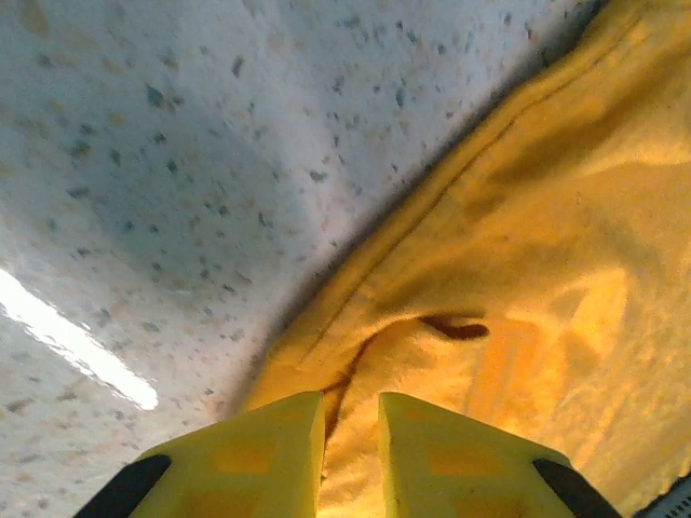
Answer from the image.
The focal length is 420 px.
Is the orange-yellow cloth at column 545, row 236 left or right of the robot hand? Right
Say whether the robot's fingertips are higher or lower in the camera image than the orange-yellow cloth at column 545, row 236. Lower
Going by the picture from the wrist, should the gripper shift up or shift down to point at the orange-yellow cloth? Up
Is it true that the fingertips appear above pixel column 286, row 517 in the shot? Yes
